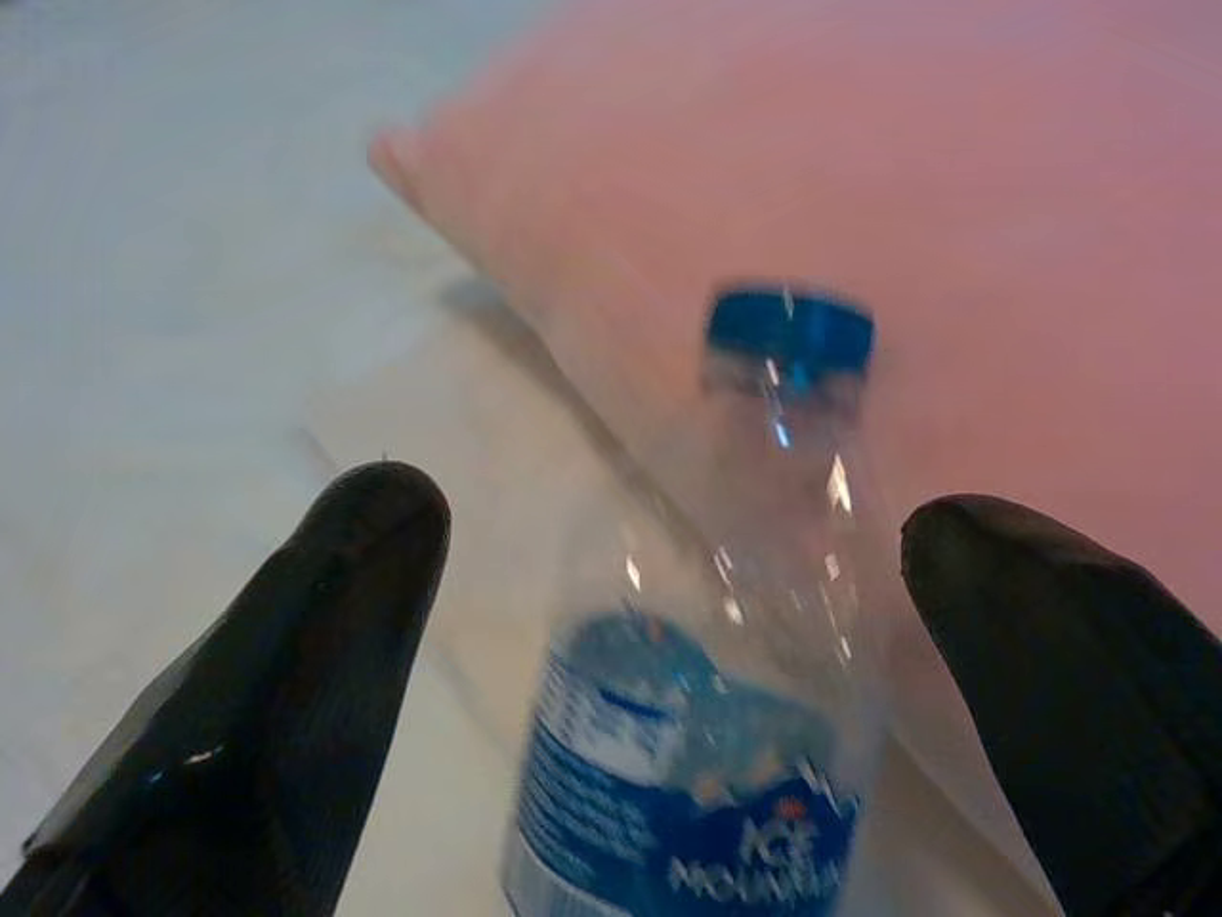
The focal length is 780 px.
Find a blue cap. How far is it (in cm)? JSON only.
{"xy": [812, 333], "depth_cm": 13.7}
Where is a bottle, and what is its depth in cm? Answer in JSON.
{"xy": [655, 810], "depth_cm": 11.7}
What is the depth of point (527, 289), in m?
0.249
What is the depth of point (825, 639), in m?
0.126
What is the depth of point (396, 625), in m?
0.084
